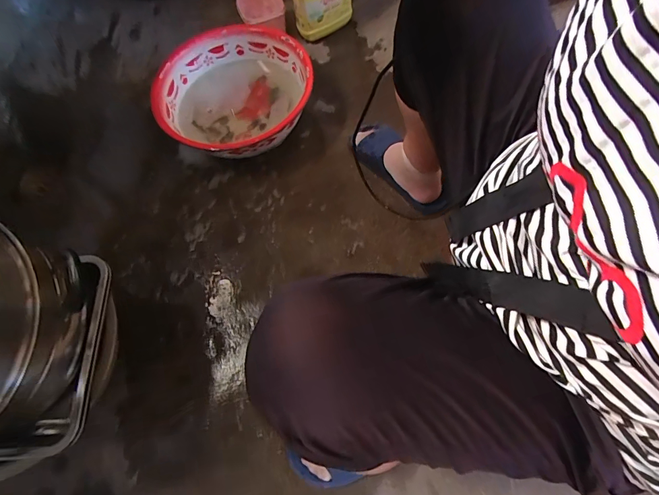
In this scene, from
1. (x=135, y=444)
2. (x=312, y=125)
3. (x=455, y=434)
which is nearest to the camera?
(x=455, y=434)

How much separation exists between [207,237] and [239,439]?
1.298ft

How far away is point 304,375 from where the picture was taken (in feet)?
0.827

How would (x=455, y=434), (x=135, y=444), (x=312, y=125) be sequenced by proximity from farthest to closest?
1. (x=312, y=125)
2. (x=135, y=444)
3. (x=455, y=434)

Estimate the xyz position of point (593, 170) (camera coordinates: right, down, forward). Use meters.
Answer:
(0.159, -0.046, 0.229)

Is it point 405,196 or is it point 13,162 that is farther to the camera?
point 13,162

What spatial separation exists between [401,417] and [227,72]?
0.930 meters

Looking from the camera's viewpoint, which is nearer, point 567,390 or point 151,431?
point 567,390

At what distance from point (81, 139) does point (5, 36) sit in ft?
1.522

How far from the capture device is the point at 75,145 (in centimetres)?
107.3

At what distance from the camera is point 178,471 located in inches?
25.02

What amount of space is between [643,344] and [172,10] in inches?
52.61

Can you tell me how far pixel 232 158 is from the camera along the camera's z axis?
0.838m

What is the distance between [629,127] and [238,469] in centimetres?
68.2

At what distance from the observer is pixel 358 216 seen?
0.795 m

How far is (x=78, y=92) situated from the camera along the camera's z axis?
0.975 metres

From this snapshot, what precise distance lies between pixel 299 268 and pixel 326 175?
21.6cm

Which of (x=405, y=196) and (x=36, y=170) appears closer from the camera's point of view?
(x=405, y=196)

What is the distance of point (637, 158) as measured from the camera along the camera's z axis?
208 mm

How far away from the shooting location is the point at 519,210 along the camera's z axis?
1.092 feet

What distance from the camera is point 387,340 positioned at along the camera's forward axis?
256 millimetres

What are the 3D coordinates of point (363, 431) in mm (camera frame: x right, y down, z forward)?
(23, 123, 253)

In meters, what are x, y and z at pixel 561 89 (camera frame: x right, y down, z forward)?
(0.147, -0.100, 0.241)
